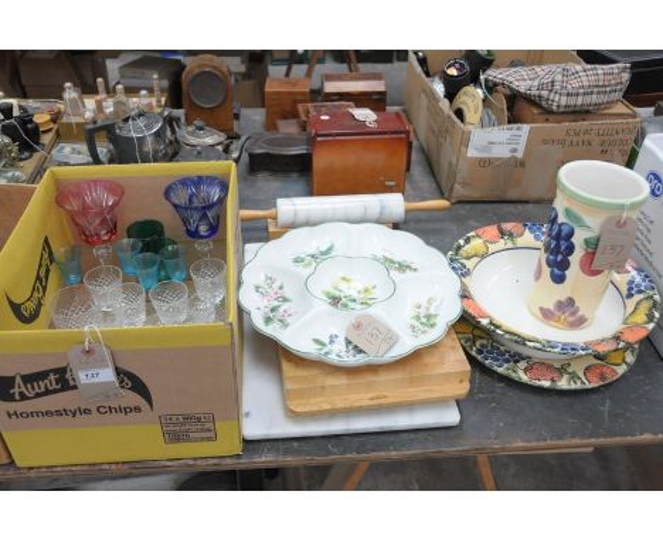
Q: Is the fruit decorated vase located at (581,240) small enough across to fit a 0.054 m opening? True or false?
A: false
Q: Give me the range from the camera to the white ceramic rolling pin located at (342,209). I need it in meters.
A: about 1.86 m
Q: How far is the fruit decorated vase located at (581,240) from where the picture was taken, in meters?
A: about 1.55 m
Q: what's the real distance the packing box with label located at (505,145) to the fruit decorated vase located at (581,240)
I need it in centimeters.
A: about 47 cm
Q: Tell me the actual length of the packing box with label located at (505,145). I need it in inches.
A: about 18 in
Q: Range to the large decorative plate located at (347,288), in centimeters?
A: about 167 cm
